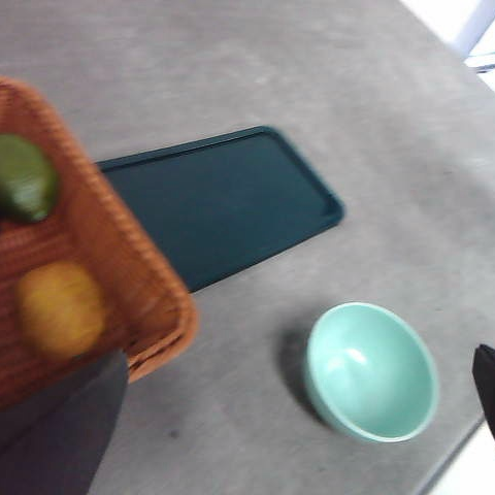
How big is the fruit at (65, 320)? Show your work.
Physical size ~ 6.6 cm
Edges: (47, 265), (77, 354)
Size in the image = sqrt((77 - 47)**2 + (354 - 265)**2) = 94 px
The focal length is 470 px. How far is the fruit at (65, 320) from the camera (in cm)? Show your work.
Distance = focal length * physical size / size in the image = 470 * 6.6 / 94 = 33.0 cm
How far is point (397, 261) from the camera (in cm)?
56.2
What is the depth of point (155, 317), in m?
0.36
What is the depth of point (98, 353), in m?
0.36
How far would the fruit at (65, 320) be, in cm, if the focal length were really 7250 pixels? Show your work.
Distance = focal length * physical size / size in the image = 7250 * 6.6 / 94 = 509.0 cm
